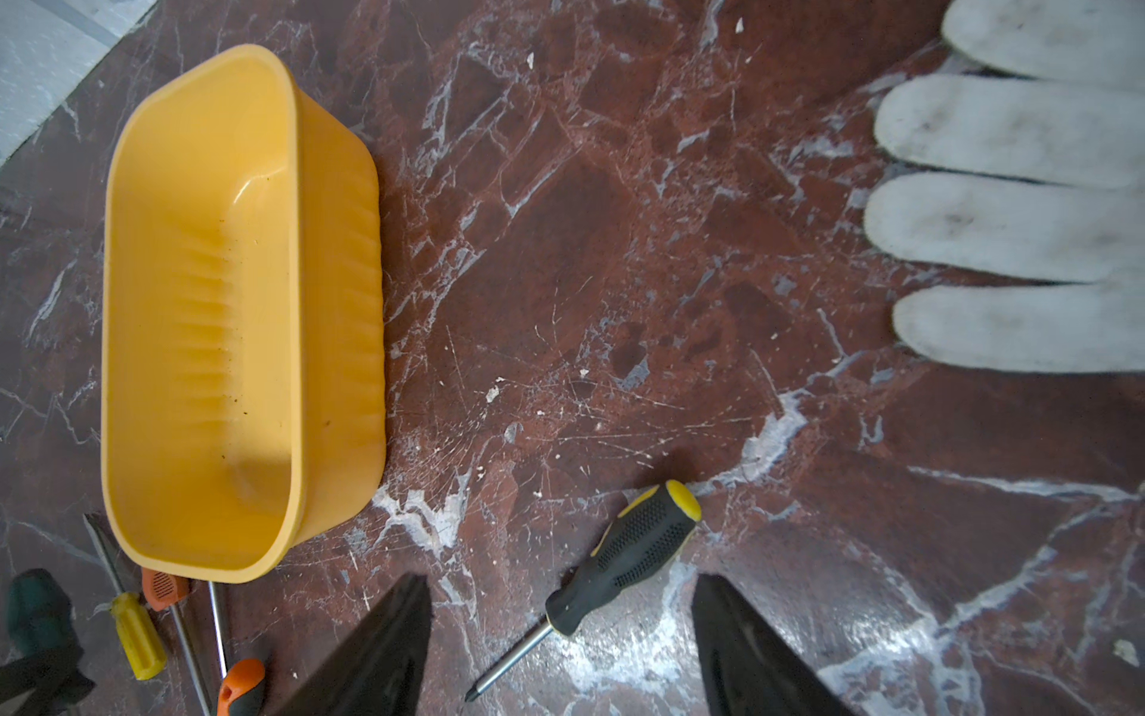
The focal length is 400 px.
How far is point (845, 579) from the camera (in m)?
0.156
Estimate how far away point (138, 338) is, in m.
0.245
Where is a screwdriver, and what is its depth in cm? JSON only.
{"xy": [641, 540], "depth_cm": 16.1}
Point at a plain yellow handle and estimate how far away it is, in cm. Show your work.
Location: (137, 632)
Edge pixels: (120, 594), (155, 675)
Size in the image = √((155 - 120)² + (675 - 594)²) = 88 px
True size ≈ 6.8 cm
Depth = focal length × true size / size in the image = 400 × 6.8 / 88 = 30.9 cm
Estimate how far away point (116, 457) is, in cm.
23.2
